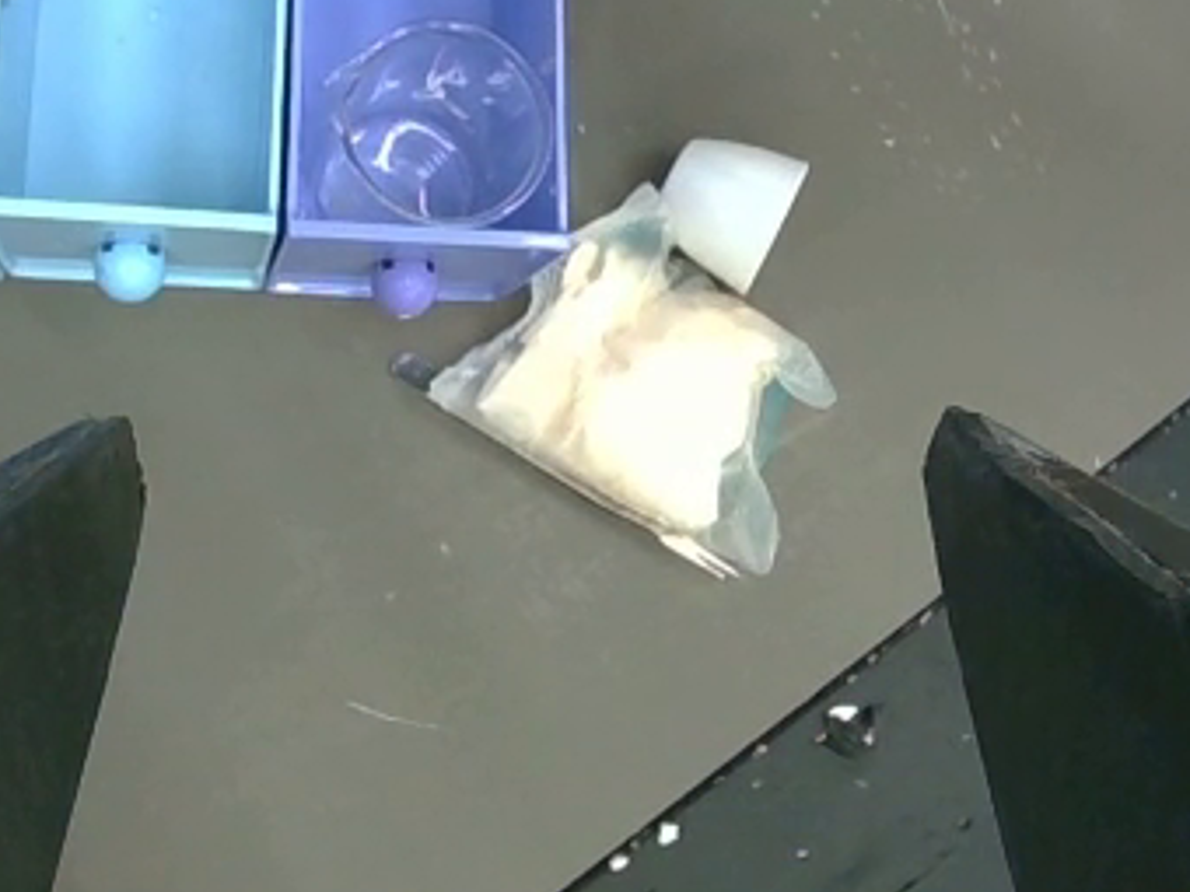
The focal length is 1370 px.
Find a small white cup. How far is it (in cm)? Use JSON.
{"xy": [729, 194], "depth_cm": 41.8}
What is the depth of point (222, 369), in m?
0.405
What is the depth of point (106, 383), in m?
0.397
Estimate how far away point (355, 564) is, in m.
0.403
